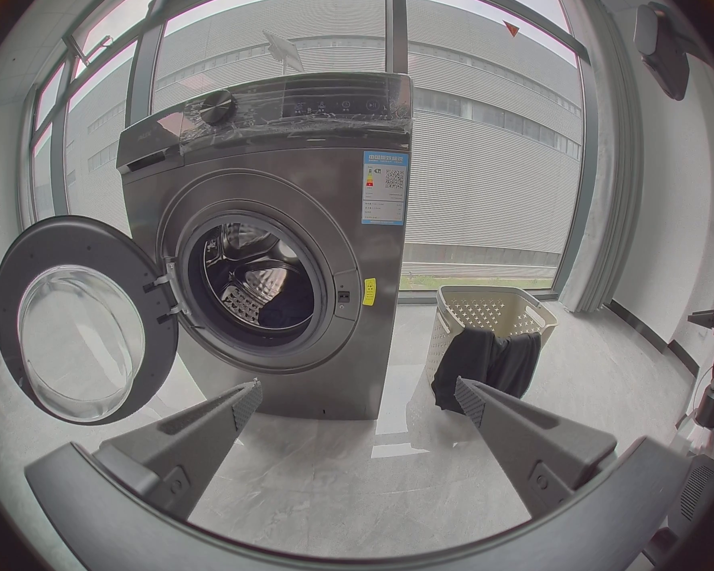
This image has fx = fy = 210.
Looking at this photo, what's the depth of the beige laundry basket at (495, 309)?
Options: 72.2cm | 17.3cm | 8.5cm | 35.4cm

72.2cm

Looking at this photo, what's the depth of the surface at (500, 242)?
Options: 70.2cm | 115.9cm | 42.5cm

115.9cm

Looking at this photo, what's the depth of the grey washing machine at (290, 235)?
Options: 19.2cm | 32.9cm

32.9cm

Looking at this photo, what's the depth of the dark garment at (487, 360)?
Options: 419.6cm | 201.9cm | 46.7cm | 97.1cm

46.7cm

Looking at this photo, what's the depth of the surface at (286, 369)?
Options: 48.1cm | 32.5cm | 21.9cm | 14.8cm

48.1cm

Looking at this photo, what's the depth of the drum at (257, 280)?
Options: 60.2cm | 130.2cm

60.2cm

